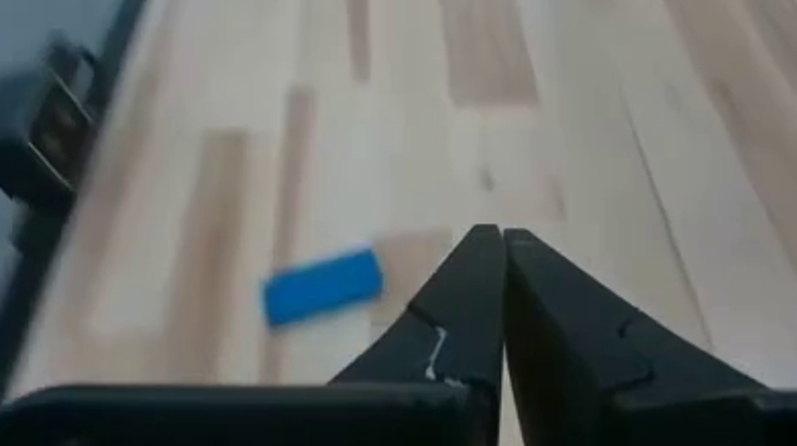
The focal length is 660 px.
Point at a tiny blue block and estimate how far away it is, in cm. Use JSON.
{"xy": [316, 288], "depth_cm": 27.5}
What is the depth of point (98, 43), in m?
0.40
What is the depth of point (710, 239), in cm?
28.8
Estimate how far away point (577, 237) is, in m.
0.29
